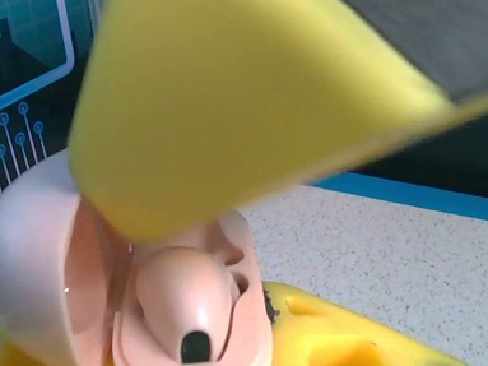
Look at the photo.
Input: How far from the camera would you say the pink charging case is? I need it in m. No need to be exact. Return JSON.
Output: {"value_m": 0.06}
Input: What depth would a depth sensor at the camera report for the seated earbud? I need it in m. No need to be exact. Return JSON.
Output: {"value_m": 0.06}
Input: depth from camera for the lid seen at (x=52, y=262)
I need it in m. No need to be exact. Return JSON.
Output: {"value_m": 0.05}
